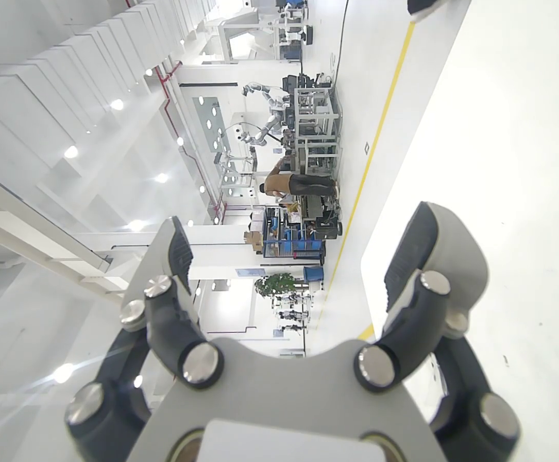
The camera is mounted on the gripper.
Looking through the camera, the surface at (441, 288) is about seven centimetres away.
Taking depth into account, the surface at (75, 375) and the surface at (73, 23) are six hundred three centimetres apart.
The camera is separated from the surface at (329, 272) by five hundred thirty-one centimetres.
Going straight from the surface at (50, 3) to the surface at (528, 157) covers five hundred forty-three centimetres.
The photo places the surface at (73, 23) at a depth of three hundred thirty-two centimetres.
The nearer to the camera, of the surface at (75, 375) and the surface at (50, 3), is the surface at (50, 3).
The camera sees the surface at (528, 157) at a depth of twenty-three centimetres.
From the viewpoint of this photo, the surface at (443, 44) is one hundred twenty centimetres away.
